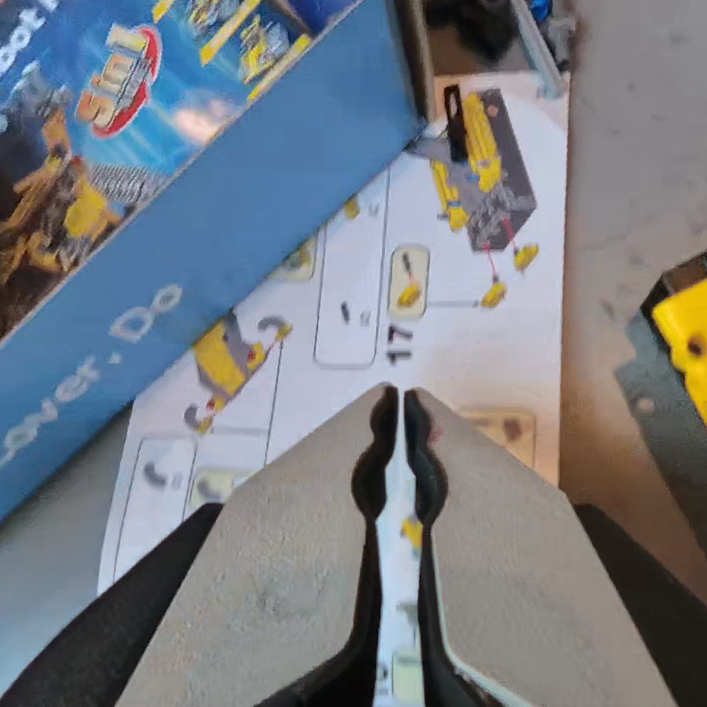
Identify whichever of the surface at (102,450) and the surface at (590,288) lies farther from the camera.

I'd go with the surface at (102,450).

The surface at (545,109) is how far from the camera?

Its depth is about 7.1 inches.

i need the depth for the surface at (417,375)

About 6.6 inches from the camera.

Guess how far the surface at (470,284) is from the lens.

I'd estimate 6.8 inches.

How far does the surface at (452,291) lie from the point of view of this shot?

6.9 inches or so.

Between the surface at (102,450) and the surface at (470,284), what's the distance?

About 4.9 inches, straight-line.

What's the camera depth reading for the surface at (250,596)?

3.0 inches.

